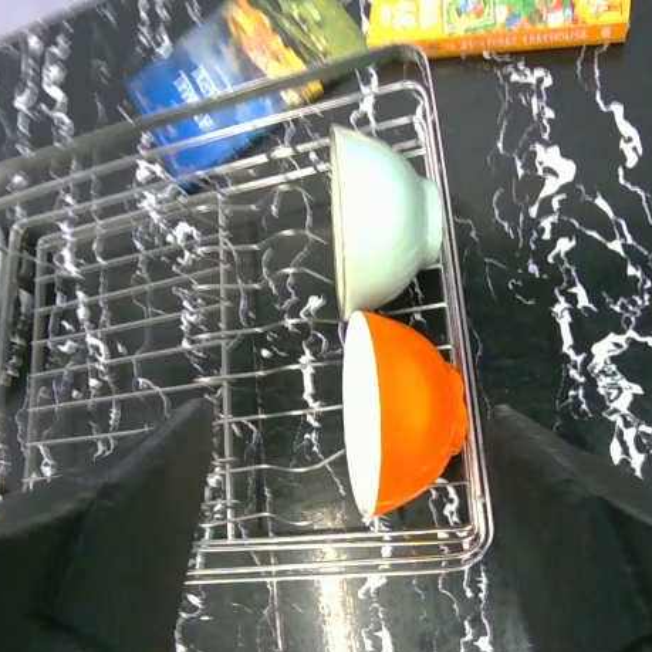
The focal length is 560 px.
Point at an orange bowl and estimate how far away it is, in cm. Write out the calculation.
Position in the image: (405, 408)
Edge pixels: (401, 323), (409, 499)
Span in the image = sqrt((409 - 401)^2 + (499 - 323)^2) = 176 px
True span ≈ 9.5 cm
Depth = focal length * true span / span in the image = 560 * 9.5 / 176 = 30.2 cm
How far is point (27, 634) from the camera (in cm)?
6.5
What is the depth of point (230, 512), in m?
0.42
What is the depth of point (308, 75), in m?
0.37
